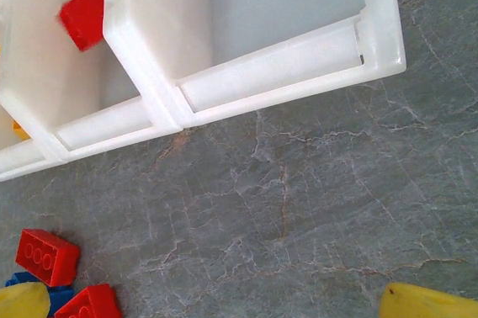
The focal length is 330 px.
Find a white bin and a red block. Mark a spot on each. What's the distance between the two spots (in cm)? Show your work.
White bin: at (224, 47), depth ≈ 22.1 cm
Red block: at (45, 254), depth ≈ 27.6 cm
Offset across the image ≈ 21.4 cm
Depth offset = 27.6 − 22.1 = 5.5 cm
Distance = √(offset across the image² + depth offset²) = √(21.4² + 5.5²) = 22.1 cm
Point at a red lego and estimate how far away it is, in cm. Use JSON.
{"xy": [82, 13], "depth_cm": 24.5}
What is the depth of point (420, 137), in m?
0.15
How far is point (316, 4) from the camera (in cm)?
18.9
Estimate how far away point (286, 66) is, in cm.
15.3
